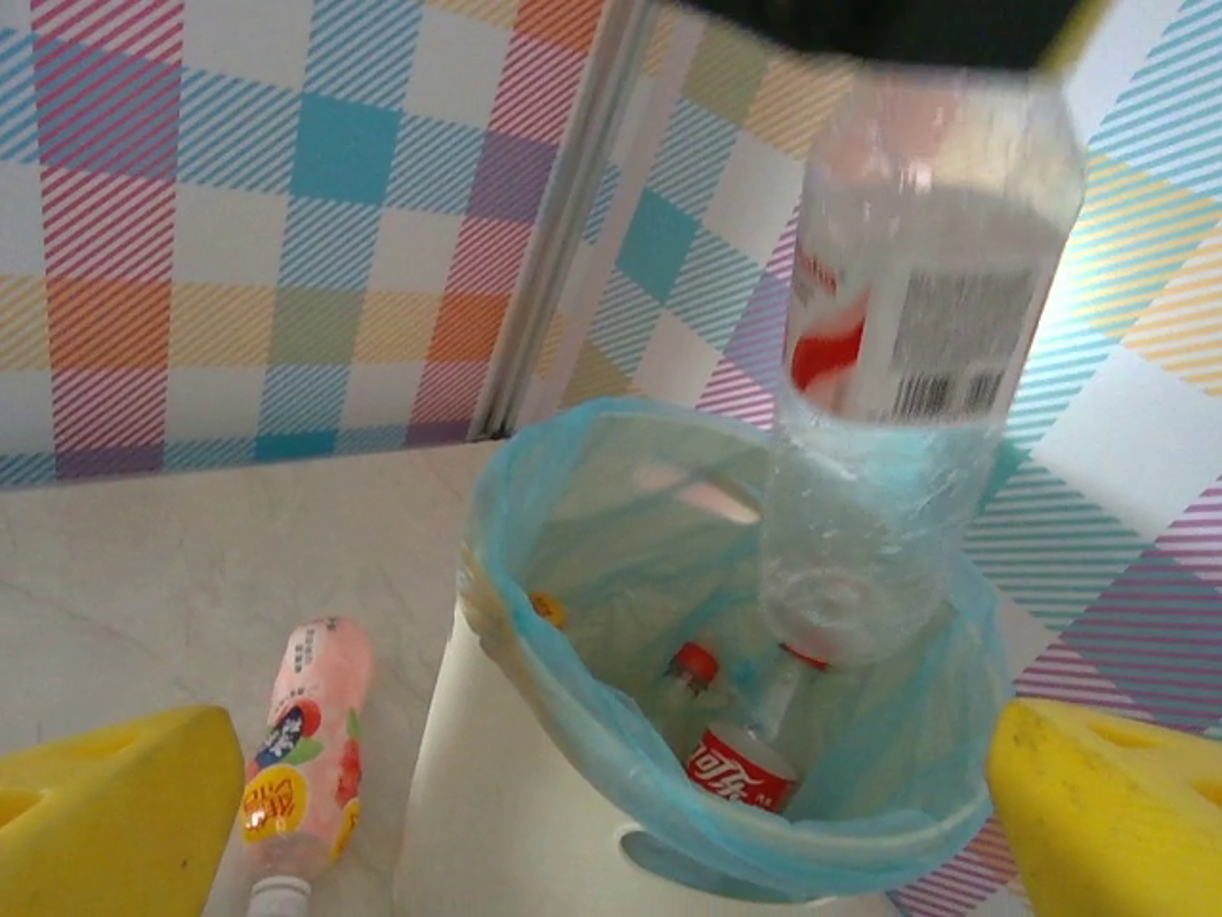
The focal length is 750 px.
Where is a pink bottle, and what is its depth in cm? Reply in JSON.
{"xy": [308, 747], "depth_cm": 45.6}
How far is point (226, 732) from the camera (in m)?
0.089
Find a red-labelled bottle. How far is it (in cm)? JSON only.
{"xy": [745, 767], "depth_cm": 43.3}
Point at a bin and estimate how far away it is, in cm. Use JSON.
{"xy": [575, 726], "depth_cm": 25.7}
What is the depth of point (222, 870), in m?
0.444
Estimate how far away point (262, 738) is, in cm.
51.7
